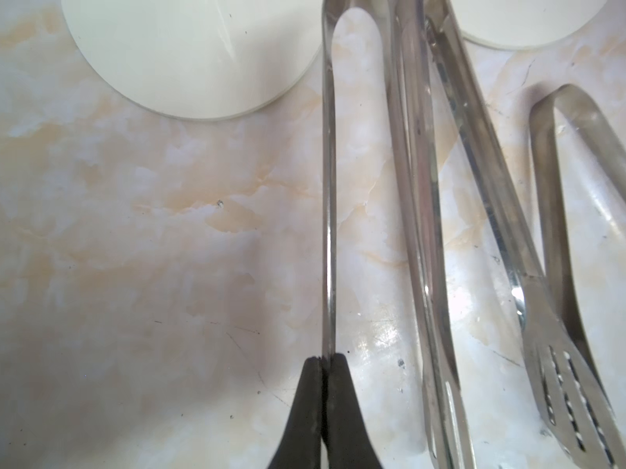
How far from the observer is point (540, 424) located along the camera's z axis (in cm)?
14.4

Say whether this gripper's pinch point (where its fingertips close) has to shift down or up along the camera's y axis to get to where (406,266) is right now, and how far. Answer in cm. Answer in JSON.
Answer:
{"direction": "up", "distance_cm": 3.1}

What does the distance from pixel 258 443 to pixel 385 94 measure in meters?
0.185

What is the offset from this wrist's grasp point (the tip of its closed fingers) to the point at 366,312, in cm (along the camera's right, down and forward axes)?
(2.5, -0.8, 4.3)

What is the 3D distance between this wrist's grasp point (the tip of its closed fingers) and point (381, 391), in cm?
6.3

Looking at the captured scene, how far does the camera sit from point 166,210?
5.34 inches

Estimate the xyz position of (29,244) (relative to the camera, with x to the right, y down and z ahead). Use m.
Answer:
(-0.140, 0.004, 0.133)

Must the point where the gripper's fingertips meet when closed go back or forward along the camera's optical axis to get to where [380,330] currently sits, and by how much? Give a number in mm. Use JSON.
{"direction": "forward", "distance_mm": 44}

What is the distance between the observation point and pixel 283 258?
0.454 ft

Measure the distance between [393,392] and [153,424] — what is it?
0.124m

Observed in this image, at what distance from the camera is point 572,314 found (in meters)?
0.139

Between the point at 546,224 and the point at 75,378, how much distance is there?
10.15 inches

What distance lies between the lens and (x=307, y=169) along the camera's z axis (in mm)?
138

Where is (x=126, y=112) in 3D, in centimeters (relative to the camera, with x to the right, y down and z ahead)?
(-9.5, -5.8, 13.4)

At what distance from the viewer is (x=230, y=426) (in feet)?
0.455

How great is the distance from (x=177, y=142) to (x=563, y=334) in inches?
8.21

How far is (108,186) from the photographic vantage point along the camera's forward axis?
5.29 inches

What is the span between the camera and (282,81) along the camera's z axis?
13.4cm

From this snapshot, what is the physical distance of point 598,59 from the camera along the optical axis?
14.4cm

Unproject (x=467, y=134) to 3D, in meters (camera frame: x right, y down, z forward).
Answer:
(0.084, -0.051, 0.137)

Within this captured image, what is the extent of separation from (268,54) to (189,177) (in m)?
0.072

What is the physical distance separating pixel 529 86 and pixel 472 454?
193 millimetres
